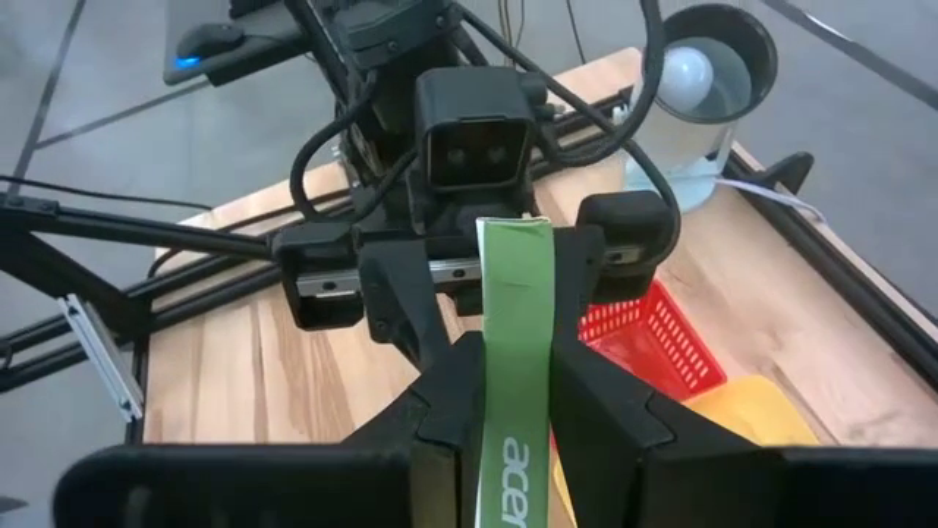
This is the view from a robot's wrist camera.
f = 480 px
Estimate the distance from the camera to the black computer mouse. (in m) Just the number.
0.828
